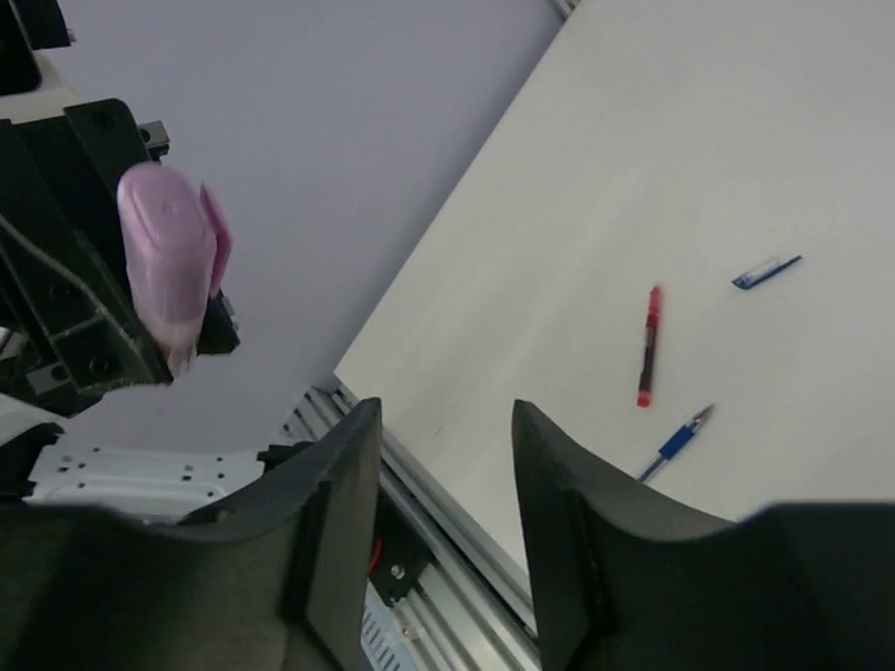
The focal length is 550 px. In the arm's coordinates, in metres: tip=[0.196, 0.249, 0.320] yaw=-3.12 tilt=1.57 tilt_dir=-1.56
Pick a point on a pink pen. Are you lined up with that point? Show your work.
Pink pen: at (175, 234)
Spot straight below the gripper: (446, 412)
Error right in the image ≈ -0.002 m
Error up in the image ≈ 0.005 m
Image right, in the arm's axes = (cos(yaw), sin(yaw)) = (cos(-3.12), sin(-3.12)) = (-1.000, -0.022)
Image up, in the arm's axes = (-sin(yaw), cos(yaw)) = (0.022, -1.000)
Move = error right · image right + error up · image up = -0.002 · (-1.000, -0.022) + 0.005 · (0.022, -1.000) = (0.002, -0.005) m
New position = tip + move = (0.196, 0.249) + (0.002, -0.005) = (0.198, 0.244) m
Length of the move = √(0.002² + (-0.005)²) = 0.005 m
Lined up (within 0.02 m)? 0.005 < 0.02, so yes
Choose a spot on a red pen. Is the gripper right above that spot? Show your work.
Red pen: at (645, 390)
Spot straight below the gripper: (446, 412)
Error right in the image ≈ -0.043 m, ignoring height (the point only appears right of the landing spot because of the viewpoint)
Error up in the image ≈ 0.180 m
Image right, in the arm's axes = (cos(yaw), sin(yaw)) = (cos(-3.12), sin(-3.12)) = (-1.000, -0.022)
Image up, in the arm's axes = (-sin(yaw), cos(yaw)) = (0.022, -1.000)
Move = error right · image right + error up · image up = -0.043 · (-1.000, -0.022) + 0.180 · (0.022, -1.000) = (0.047, -0.179) m
New position = tip + move = (0.196, 0.249) + (0.047, -0.179) = (0.243, 0.070) m
Length of the move = √(0.047² + (-0.179)²) = 0.185 m
Lined up (within 0.02 m)? 0.185 ≥ 0.02, so no
